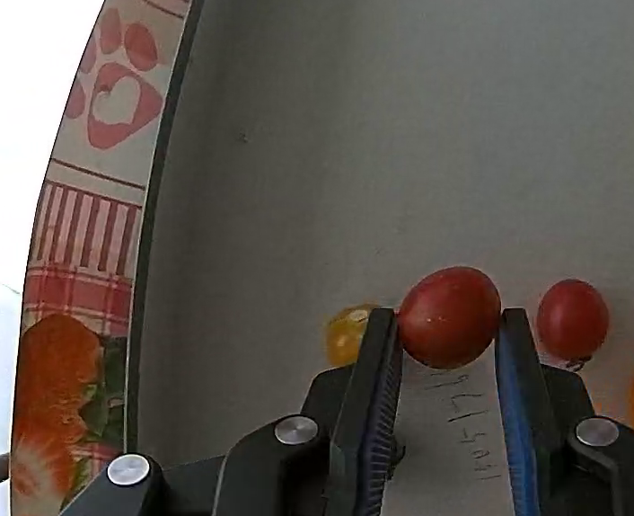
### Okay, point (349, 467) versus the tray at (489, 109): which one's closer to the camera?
Point (349, 467) is closest.

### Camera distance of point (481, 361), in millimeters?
Maybe 179 mm.

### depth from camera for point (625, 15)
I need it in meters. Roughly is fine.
Roughly 0.18 m.

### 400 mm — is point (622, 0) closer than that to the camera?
yes

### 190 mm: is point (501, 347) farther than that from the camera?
no

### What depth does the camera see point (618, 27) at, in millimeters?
Its depth is about 176 mm.

